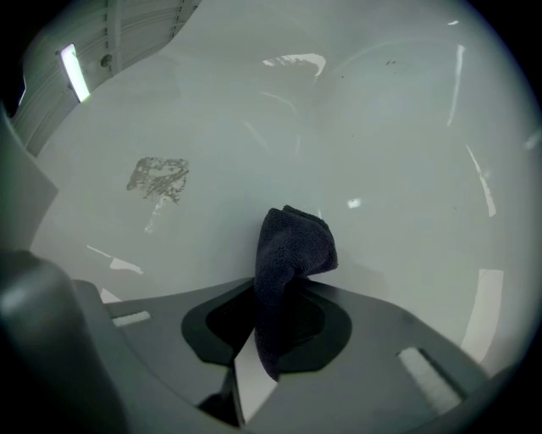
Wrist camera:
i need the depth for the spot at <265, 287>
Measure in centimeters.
8.1
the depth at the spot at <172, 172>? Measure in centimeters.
10.6
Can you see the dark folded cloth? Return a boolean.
True
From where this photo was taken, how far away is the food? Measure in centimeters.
Food not visible.
